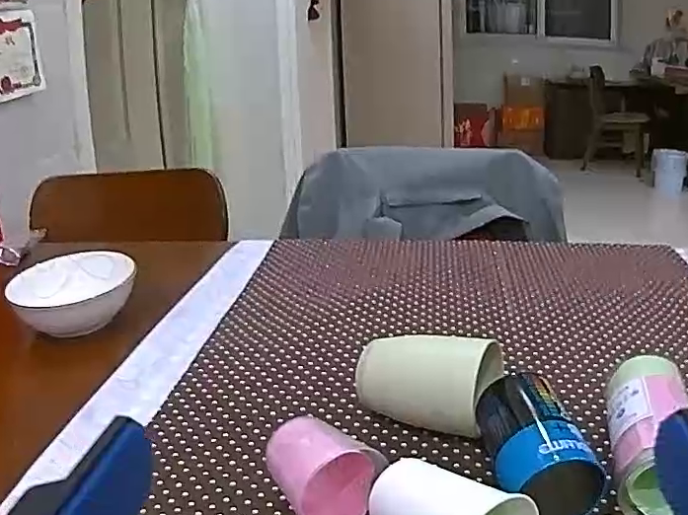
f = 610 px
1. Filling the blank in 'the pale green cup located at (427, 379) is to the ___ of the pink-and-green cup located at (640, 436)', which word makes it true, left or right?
Left.
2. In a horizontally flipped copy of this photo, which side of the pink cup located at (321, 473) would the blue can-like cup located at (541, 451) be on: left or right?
Left.
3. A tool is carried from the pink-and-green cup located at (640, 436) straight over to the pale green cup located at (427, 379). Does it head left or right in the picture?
Left.
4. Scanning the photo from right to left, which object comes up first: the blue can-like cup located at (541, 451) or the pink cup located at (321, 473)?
The blue can-like cup.
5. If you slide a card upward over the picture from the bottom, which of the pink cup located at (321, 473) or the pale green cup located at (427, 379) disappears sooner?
The pink cup.
